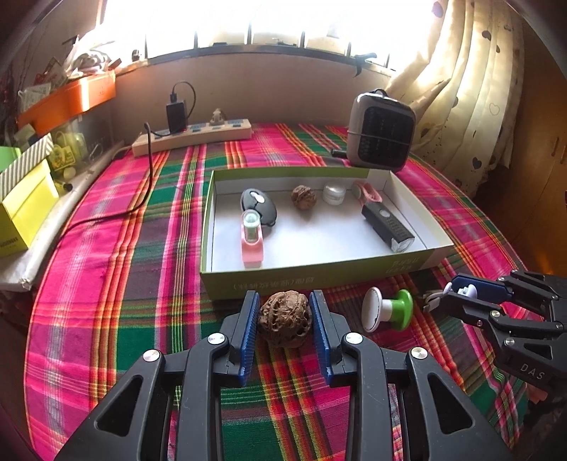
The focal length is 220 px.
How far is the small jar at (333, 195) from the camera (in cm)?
27.0
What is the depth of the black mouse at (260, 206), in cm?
23.0
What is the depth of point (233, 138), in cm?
39.4
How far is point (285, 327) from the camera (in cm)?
9.7
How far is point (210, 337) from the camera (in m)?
0.080
